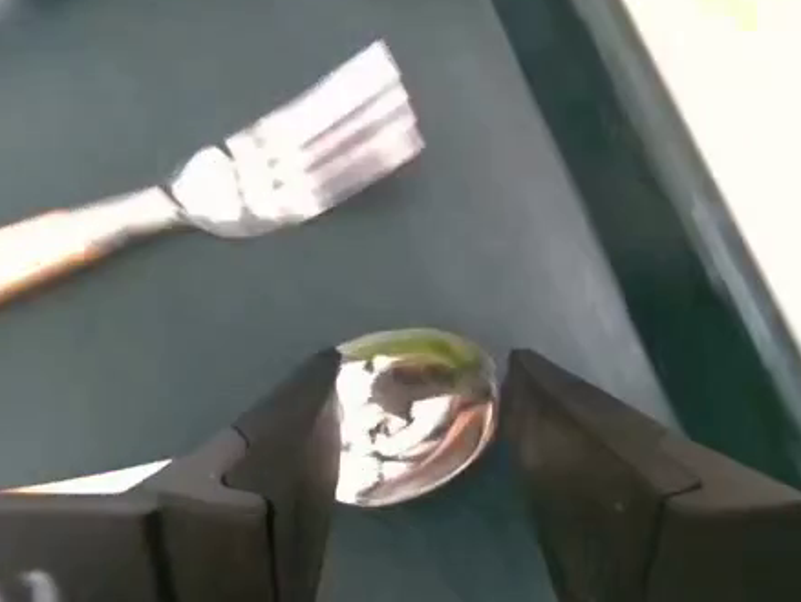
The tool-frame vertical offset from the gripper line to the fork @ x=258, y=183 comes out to 0.025m up.
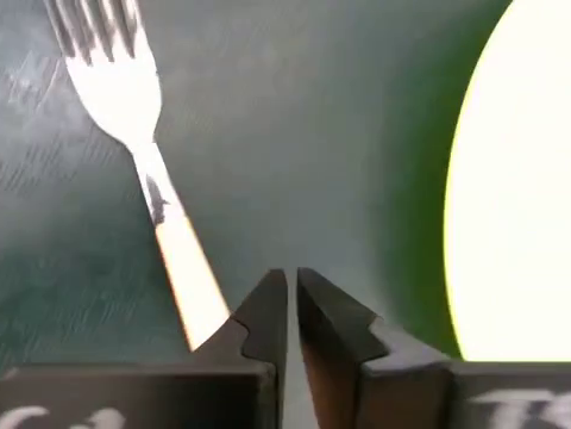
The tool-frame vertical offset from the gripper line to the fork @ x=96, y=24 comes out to 0.070m up.
